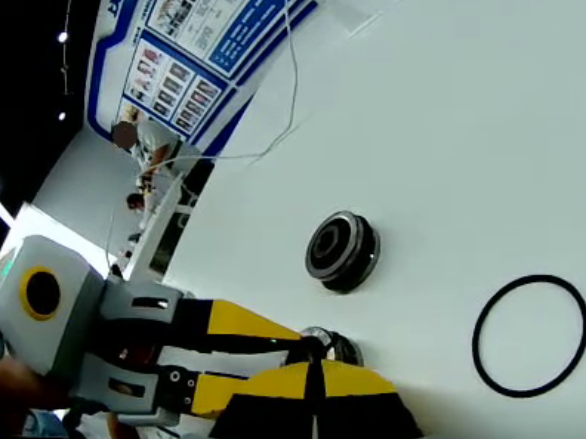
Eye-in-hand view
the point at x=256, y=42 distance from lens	232.0 centimeters
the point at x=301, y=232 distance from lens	24.5 centimeters
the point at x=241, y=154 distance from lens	59.5 centimeters
